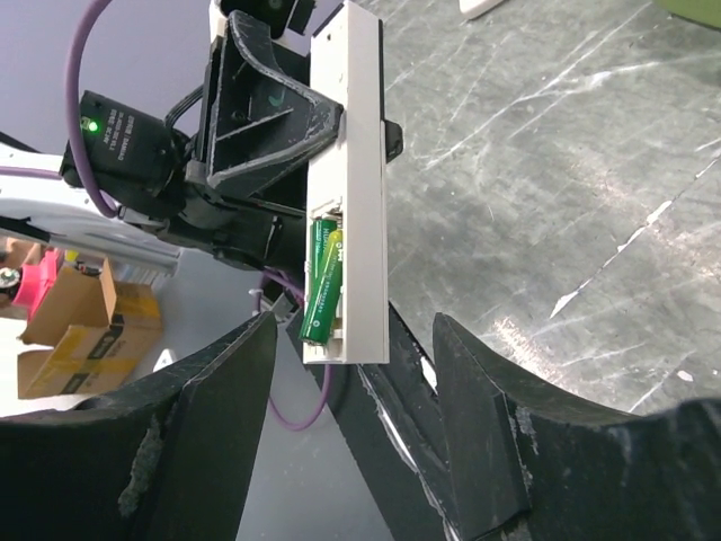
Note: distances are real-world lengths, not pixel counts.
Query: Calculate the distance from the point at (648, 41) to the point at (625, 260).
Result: 0.174 metres
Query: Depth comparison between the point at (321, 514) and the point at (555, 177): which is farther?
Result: The point at (321, 514)
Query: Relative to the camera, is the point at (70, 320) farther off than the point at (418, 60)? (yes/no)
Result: Yes
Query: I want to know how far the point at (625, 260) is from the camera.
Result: 0.309 metres
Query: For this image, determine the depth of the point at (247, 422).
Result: 0.114 metres
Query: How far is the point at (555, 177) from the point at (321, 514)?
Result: 0.375 metres
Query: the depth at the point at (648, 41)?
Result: 0.336 metres
